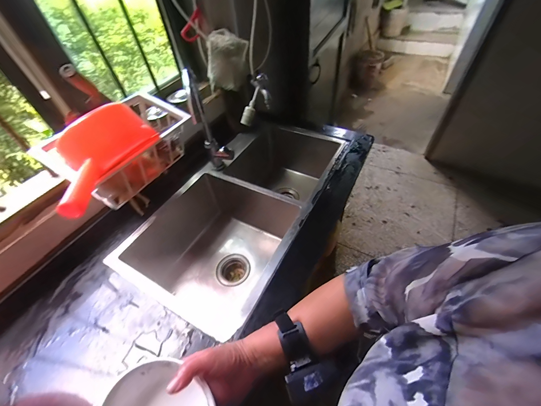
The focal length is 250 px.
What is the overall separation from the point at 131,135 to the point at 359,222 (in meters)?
1.324

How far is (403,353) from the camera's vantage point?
204 mm

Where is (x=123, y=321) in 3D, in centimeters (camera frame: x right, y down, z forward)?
(-31.4, 25.3, 52.6)

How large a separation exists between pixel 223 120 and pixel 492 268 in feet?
3.005

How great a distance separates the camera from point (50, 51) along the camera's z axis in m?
0.506

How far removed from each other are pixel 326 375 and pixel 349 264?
3.566 ft

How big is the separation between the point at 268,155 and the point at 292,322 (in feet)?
2.686

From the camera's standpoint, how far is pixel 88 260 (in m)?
0.634

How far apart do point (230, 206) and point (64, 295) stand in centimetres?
50.8

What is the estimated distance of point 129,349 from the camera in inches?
19.31

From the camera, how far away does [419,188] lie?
161.1cm

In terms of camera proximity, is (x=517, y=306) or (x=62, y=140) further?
(x=62, y=140)

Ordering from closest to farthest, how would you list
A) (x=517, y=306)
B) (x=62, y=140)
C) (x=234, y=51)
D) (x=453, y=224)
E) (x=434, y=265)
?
1. (x=517, y=306)
2. (x=434, y=265)
3. (x=62, y=140)
4. (x=234, y=51)
5. (x=453, y=224)

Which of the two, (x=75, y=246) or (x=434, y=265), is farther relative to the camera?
(x=75, y=246)

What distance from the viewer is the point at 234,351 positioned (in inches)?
12.82

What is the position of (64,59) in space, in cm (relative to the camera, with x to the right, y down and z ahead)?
(-44.7, -31.1, 53.3)

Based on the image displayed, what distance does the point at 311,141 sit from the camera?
940 mm

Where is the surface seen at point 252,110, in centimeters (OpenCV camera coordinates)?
(-5.7, -28.7, 76.3)

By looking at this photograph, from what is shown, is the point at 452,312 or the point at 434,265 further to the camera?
the point at 434,265

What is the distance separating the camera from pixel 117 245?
2.154 ft

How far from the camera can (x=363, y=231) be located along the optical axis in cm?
146.7

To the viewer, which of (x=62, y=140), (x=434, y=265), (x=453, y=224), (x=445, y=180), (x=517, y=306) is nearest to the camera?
(x=517, y=306)

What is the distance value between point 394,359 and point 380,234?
53.00 inches
